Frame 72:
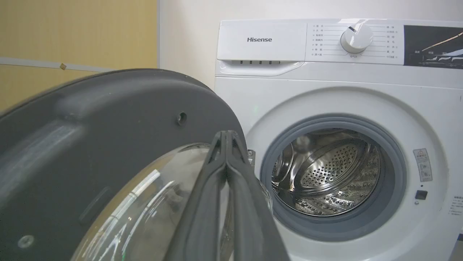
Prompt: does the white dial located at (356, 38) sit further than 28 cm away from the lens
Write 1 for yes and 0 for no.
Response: 1

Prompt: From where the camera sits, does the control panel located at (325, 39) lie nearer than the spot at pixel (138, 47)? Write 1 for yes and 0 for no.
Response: 1

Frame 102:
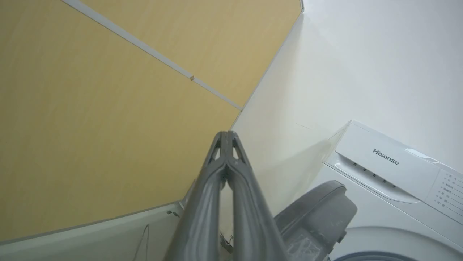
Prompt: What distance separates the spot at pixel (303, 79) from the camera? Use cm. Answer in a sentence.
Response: That's 101.1 cm.

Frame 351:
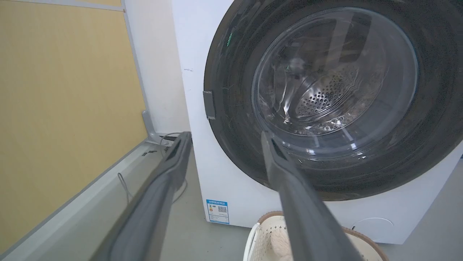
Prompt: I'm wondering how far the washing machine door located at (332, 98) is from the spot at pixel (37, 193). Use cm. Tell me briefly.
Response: ~96.1 cm

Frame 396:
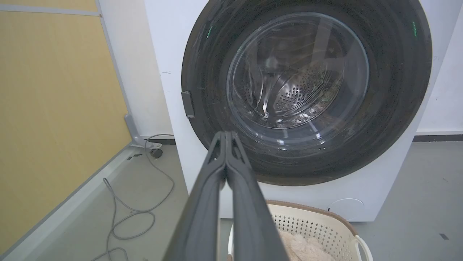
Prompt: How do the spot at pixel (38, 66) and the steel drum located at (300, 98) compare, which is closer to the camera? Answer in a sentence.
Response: That would be the steel drum located at (300, 98).

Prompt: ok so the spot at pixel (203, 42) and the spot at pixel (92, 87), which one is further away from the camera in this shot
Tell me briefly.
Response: The spot at pixel (92, 87), by depth.

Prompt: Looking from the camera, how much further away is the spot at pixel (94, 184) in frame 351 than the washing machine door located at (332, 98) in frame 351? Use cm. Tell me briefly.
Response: About 39.1 cm.

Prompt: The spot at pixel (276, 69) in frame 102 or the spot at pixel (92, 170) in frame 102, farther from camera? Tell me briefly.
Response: The spot at pixel (276, 69) in frame 102, I'd say.

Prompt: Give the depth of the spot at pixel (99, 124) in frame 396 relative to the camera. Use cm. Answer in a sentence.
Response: It's roughly 86.5 cm from the lens.

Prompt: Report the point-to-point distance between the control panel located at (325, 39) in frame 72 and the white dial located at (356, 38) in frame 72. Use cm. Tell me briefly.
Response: Estimated: 5.8 cm.

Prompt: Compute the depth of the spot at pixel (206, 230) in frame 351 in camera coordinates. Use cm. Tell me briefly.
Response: 62.5 cm.

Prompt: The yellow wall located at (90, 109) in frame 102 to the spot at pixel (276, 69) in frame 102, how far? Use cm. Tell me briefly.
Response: Around 96.2 cm.

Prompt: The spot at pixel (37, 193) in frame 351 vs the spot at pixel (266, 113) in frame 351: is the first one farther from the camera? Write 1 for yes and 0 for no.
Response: 1

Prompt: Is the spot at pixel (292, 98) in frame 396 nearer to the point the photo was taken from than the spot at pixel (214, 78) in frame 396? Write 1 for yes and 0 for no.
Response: 0

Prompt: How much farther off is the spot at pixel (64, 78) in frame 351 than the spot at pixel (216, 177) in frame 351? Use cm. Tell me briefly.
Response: Estimated 11.4 cm.

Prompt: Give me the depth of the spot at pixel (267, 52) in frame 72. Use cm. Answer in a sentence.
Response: It's roughly 40.3 cm from the lens.

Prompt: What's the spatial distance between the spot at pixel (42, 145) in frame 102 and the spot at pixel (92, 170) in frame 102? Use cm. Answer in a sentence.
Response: I'd say 16.9 cm.

